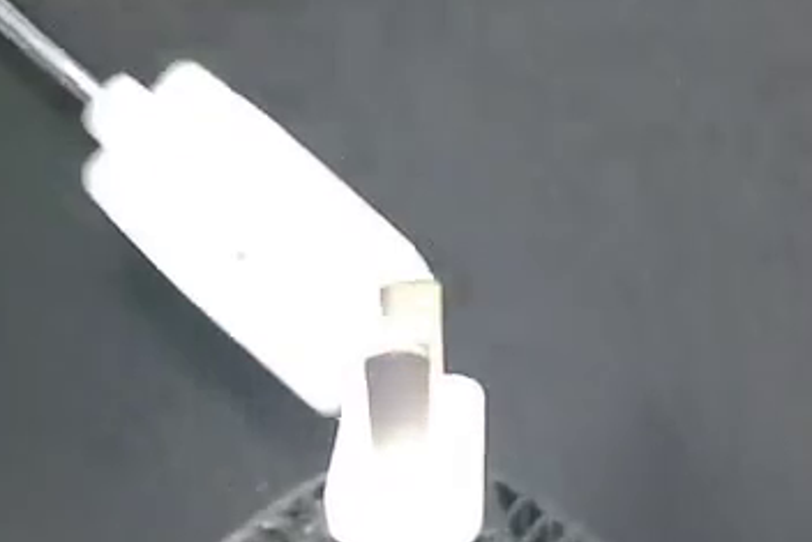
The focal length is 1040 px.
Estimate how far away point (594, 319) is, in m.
0.191
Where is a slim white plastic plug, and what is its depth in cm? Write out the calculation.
Location: (266, 241)
Opposite edges: (182, 291), (306, 151)
Apparent size = sqrt((306 - 182)^2 + (291 - 151)^2) = 187 px
Real size: about 3.0 cm
Depth = focal length * real size / apparent size = 1040 * 3.0 / 187 = 16.7 cm
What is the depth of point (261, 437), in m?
0.184
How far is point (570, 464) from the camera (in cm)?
19.0
